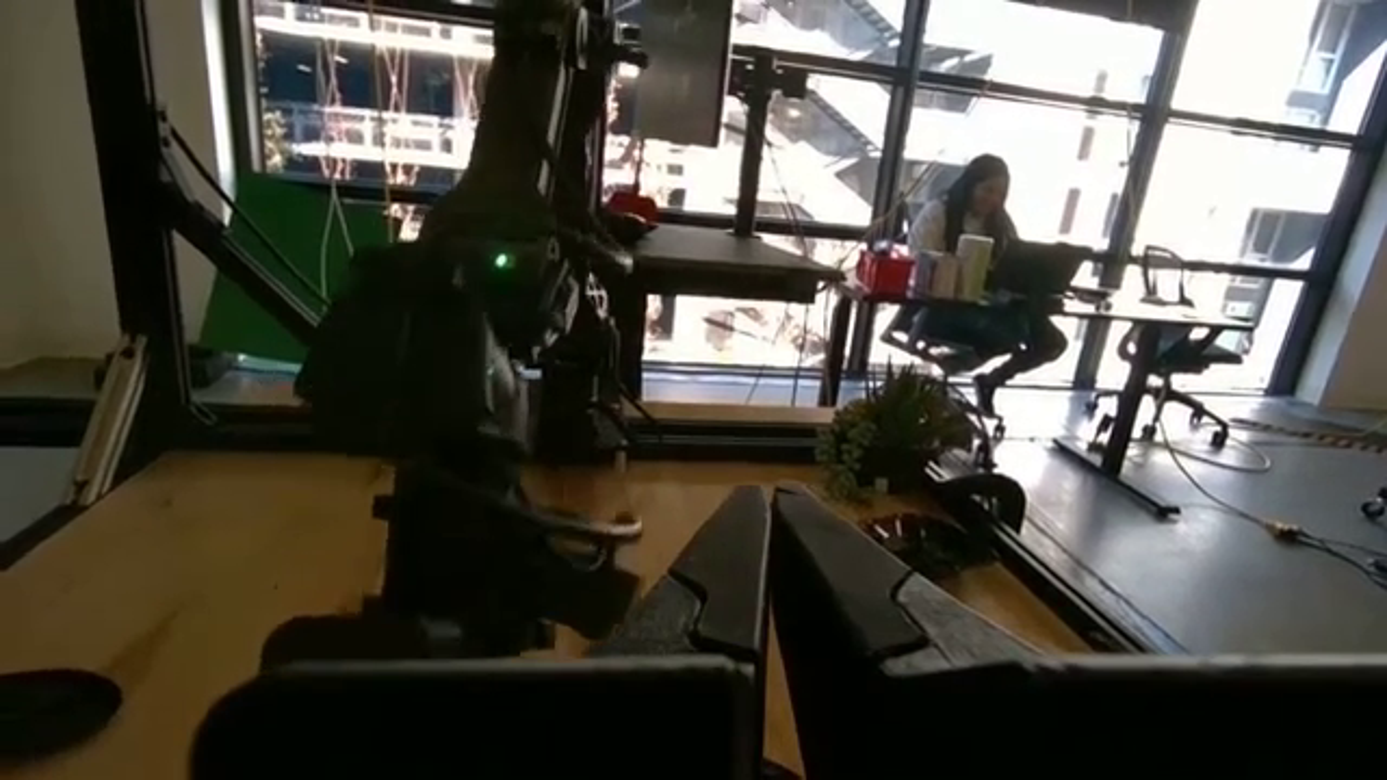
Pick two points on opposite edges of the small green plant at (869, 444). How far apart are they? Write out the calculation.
Real size ≈ 14.2 cm
Edge pixels: (826, 474), (947, 393)
Size in the image = √((947 - 826)² + (474 - 393)²) = 146 px
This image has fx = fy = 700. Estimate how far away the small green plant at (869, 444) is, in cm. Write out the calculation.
Distance from the camera = focal length × real size / size in the image = 700 × 14.2 / 146 = 68.1 cm
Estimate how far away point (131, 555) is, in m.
0.48
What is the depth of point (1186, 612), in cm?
223.9
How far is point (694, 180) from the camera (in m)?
3.23
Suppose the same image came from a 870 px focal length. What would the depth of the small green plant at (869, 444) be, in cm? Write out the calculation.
Distance from the camera = focal length × real size / size in the image = 870 × 14.2 / 146 = 84.6 cm
